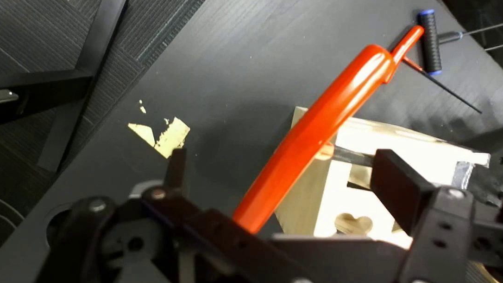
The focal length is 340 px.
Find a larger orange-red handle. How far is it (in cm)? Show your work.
Position in the image: (311, 139)
Endpoints: (310, 107), (337, 131)
Apparent size = sqrt((337 - 310)^2 + (131 - 107)^2) = 36 px
Physical size: about 1.9 cm
Distance = focal length * physical size / apparent size = 340 * 1.9 / 36 = 17.9 cm
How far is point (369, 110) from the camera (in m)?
0.432
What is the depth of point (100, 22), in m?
1.056
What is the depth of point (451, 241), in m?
0.086
